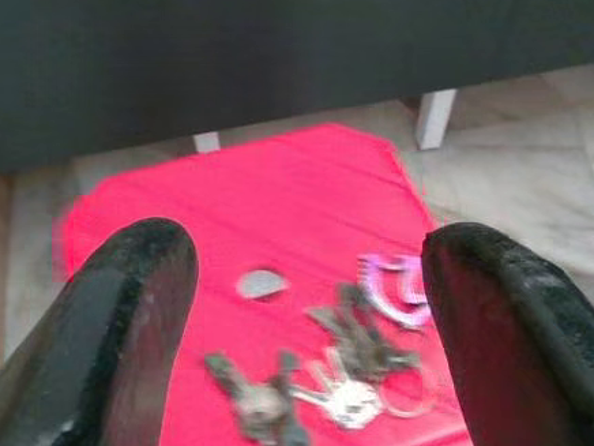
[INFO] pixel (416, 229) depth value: 15.7 inches
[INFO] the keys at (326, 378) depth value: 12.9 inches
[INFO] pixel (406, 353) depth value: 13.1 inches
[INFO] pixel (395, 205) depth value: 16.3 inches
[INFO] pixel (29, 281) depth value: 35.5 inches
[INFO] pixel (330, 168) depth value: 17.2 inches
